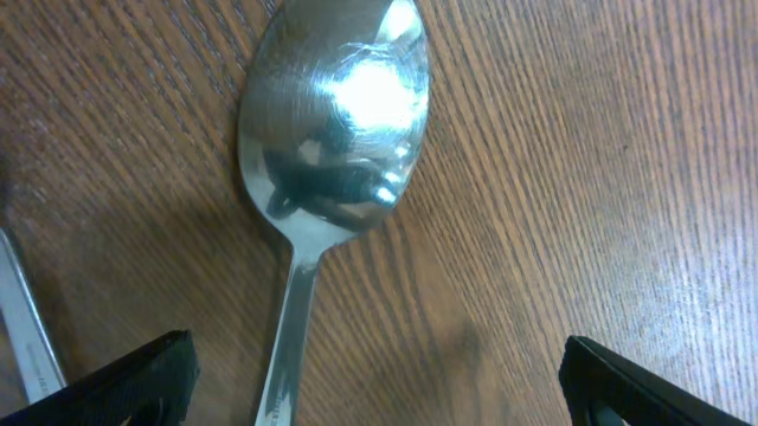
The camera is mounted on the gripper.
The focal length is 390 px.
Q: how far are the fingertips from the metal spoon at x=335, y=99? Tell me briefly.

My estimate: 6.2cm.

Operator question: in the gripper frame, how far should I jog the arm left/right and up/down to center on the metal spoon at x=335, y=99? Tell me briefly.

Move 0.9cm to the left and 5.7cm up.

